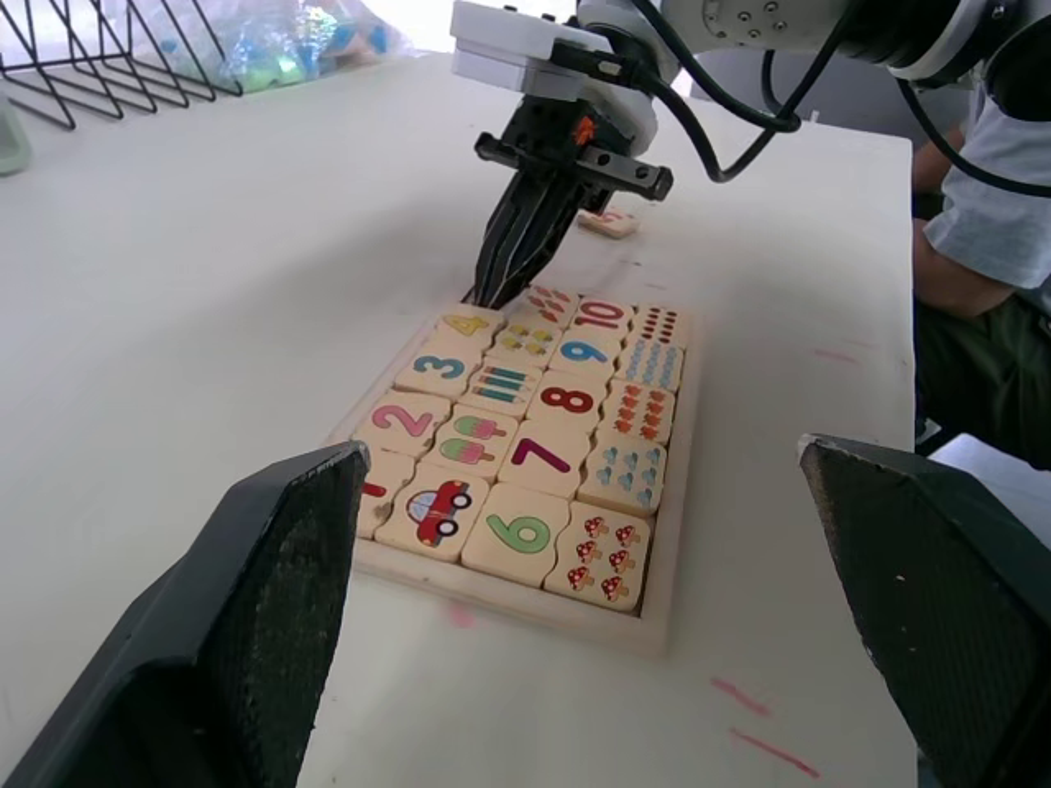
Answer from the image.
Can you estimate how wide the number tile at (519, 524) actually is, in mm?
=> around 26mm
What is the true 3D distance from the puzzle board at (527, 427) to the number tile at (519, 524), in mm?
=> around 49mm
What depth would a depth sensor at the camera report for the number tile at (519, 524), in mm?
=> around 208mm
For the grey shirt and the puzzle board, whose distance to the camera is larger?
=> the grey shirt
